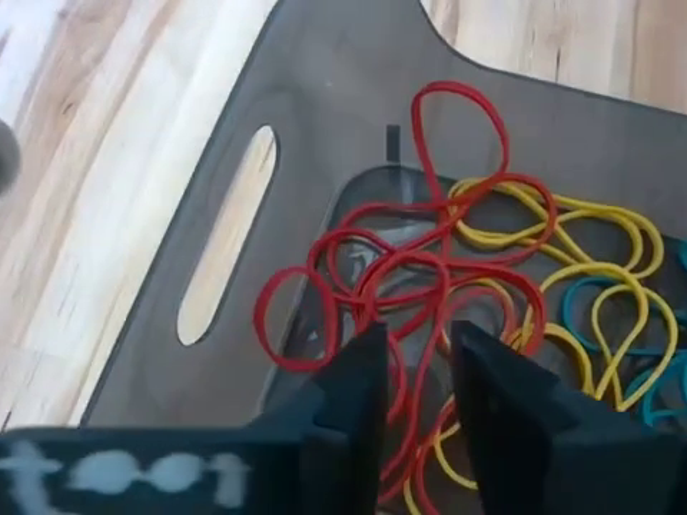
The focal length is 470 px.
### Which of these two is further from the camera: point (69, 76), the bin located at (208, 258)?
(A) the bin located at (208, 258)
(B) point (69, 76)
B

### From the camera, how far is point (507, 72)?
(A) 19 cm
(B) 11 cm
A

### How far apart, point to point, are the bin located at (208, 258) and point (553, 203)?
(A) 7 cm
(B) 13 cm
B

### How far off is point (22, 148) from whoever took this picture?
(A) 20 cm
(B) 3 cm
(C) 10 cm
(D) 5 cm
A

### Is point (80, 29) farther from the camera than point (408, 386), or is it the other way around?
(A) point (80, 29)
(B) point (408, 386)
A

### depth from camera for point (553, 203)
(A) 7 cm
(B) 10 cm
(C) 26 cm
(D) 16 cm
D

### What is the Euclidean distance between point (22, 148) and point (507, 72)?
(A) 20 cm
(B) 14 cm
A

